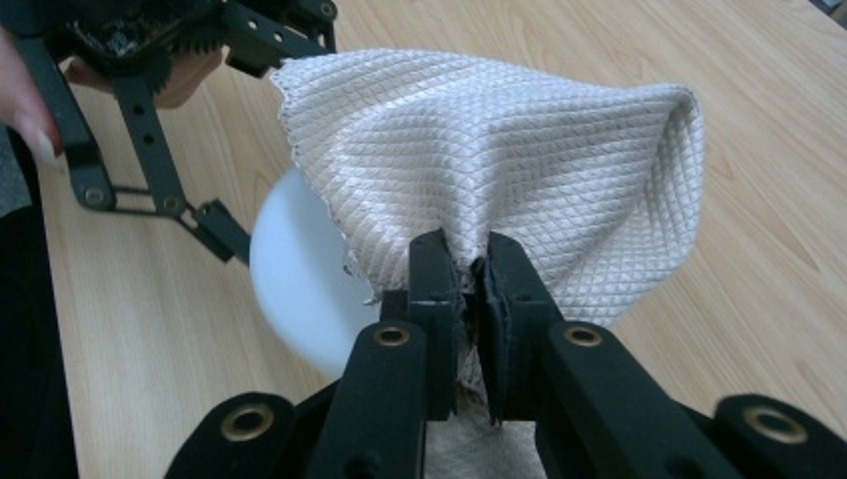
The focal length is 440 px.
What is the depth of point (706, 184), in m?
0.282
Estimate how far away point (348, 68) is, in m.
0.101
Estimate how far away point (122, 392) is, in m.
0.223
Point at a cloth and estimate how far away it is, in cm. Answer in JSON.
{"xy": [466, 144], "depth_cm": 9.7}
